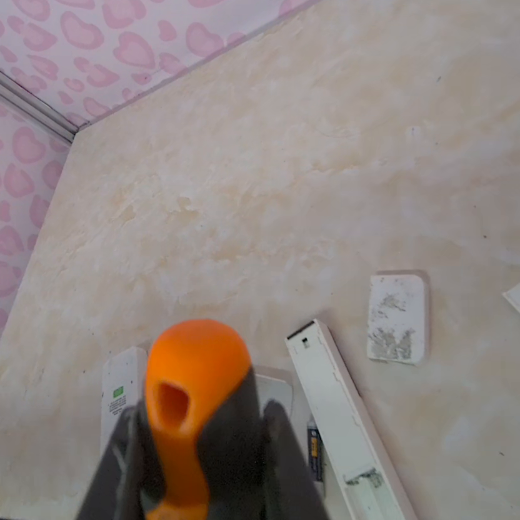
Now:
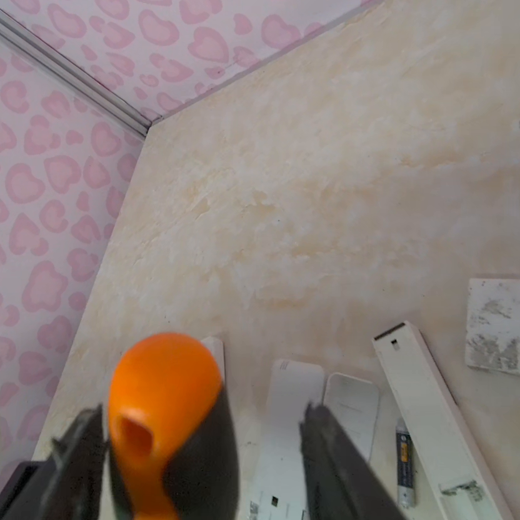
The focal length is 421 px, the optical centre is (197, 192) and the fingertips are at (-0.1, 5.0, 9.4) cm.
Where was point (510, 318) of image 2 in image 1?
[405, 311]
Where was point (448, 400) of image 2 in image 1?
[352, 393]
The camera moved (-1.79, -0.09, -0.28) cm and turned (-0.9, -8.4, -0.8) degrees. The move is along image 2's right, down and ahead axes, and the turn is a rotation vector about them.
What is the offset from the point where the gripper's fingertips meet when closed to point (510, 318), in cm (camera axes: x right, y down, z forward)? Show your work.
In image 1: (405, 311)
Lens distortion: small
Without the rotation = (405, 311) rotated by (0.9, 8.4, 0.8) degrees = (485, 318)
Parallax in x = 485 - 510 = -25 px
Pixels from centre = 485 - 197 = 288 px
Depth = (focal length × move right - pixels from centre × move ahead) / parallax = (421 × (-1.79) - 288 × (-0.28)) / (-25) = (-753.59 - (-80.64)) / (-25) = -672.95 / (-25) = 26.9 cm
Right of the camera ≈ 20.1 cm
Down from the camera ≈ 7.6 cm
From the fingertips = (right, down, depth) - fingertips = (20.1, 7.6, 26.9) - (-0.1, 5.0, 9.4) = (20.2, 2.6, 17.5) cm
If I closed now, would that point be between the fingertips? no
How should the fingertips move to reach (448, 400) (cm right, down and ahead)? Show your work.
In image 1: (352, 393)
Lens distortion: small
Without the rotation = (352, 393) rotated by (0.9, 8.4, 0.8) degrees = (422, 401)
Parallax in x = 422 - 448 = -26 px
Pixels from centre = 422 - 197 = 225 px
Depth = (focal length × move right - pixels from centre × move ahead) / parallax = (421 × (-1.79) - 225 × (-0.28)) / (-26) = (-753.59 - (-63)) / (-26) = -690.59 / (-26) = 26.6 cm
Right of the camera ≈ 15.9 cm
Down from the camera ≈ 12.4 cm
From the fingertips = (right, down, depth) - fingertips = (15.9, 12.4, 26.6) - (-0.1, 5.0, 9.4) = (16.0, 7.4, 17.2) cm
If I closed now, would that point be between the fingertips? no
